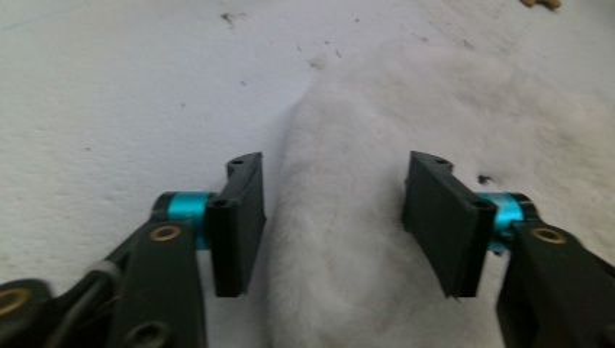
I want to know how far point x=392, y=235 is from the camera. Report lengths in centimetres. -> Approx. 10.1 cm
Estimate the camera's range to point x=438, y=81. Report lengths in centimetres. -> Approx. 16.4 cm
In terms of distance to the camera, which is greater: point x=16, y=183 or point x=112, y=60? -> Point x=112, y=60
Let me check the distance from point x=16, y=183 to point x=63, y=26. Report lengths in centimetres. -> Approx. 7.4 cm
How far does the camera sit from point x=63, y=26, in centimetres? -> Approx. 13.3 cm
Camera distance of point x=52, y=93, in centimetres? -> Approx. 11.7 cm
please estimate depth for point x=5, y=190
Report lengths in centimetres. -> Approx. 9.8 cm
